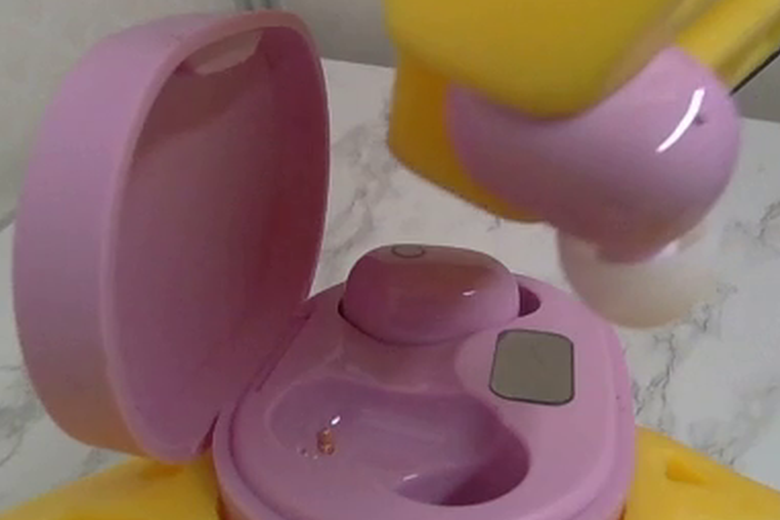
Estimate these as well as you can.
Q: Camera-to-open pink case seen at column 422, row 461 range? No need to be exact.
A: ~0.07 m
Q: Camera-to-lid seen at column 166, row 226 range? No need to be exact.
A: ~0.08 m
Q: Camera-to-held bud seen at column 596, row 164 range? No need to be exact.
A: ~0.05 m
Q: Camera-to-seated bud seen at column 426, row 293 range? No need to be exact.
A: ~0.09 m
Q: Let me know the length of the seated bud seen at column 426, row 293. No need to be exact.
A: ~0.02 m
